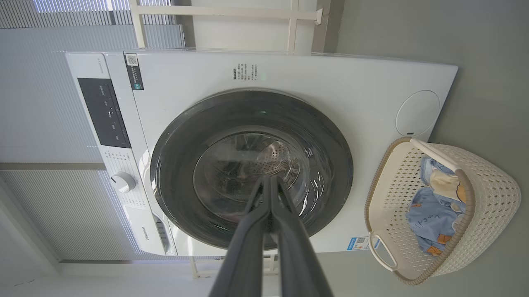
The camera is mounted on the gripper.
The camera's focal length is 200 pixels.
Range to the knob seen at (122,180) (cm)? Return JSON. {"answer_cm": 48.0}
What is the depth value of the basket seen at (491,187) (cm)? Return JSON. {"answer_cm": 29.7}
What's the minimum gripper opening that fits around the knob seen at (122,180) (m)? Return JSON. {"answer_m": 0.049}
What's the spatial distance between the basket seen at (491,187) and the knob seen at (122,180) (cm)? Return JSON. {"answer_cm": 71.3}
